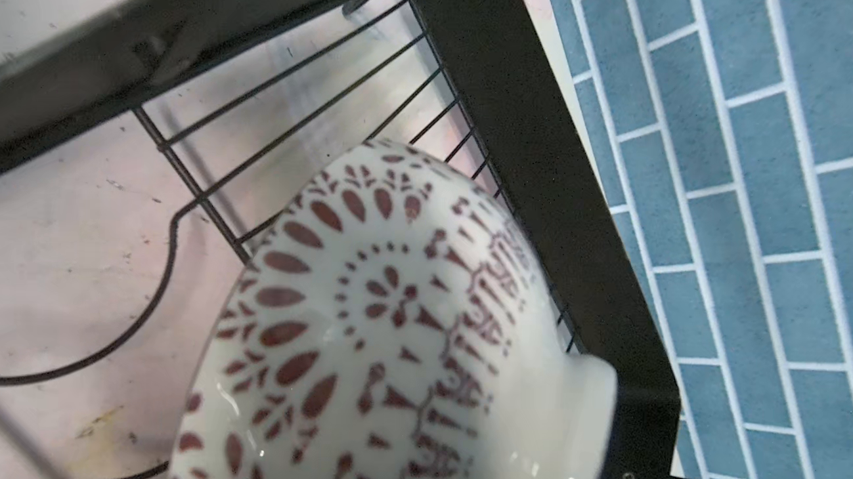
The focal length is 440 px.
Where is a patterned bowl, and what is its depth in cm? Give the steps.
Pixel: (389, 450)
Endpoints: (203, 357), (599, 466)
Size in the image = √((599 - 203)² + (466 - 357)²) = 411 px
Actual size ≈ 6.3 cm
Distance from the camera = focal length · actual size / size in the image = 440 · 6.3 / 411 = 6.7 cm
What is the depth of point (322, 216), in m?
0.074
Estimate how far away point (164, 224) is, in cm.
15.5
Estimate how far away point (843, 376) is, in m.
0.359
